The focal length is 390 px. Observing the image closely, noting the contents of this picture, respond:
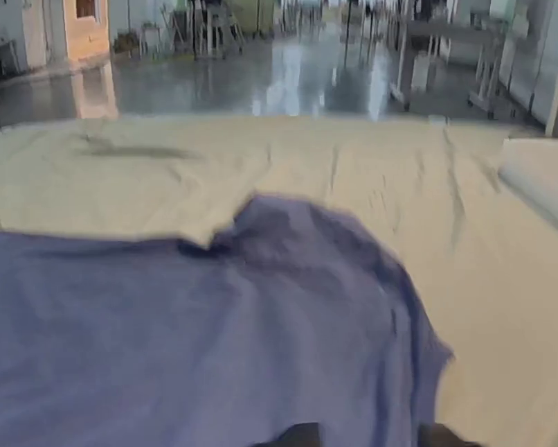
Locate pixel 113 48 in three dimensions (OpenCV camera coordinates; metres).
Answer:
(-3.068, -3.117, 6.393)

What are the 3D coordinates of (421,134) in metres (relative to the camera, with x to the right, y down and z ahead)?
(0.329, -0.217, 0.881)

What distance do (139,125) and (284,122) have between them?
1.236ft

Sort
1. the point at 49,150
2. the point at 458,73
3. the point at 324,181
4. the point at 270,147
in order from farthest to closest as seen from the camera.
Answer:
the point at 458,73 > the point at 49,150 > the point at 270,147 > the point at 324,181

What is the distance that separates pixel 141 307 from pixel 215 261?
105 millimetres

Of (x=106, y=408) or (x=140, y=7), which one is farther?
(x=140, y=7)

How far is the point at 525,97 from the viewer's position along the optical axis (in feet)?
10.23

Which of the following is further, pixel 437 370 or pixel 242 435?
pixel 437 370

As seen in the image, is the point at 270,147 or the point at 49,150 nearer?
the point at 270,147

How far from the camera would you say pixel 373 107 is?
294.4 cm

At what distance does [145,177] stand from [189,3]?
6.20 meters

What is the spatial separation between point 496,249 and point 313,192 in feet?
0.96

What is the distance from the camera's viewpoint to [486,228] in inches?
20.42

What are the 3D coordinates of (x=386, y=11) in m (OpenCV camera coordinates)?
(1.639, -3.631, 5.940)

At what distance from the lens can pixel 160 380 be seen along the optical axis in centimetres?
33.2

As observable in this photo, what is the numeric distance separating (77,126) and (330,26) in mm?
6100

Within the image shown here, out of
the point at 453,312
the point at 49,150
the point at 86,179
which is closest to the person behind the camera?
the point at 453,312

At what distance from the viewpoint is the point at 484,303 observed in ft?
1.27

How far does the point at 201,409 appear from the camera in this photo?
305mm

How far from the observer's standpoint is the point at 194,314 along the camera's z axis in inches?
15.87

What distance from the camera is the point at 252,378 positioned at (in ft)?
1.08

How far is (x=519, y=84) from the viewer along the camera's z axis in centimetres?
330.1

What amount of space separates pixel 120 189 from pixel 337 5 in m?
6.57
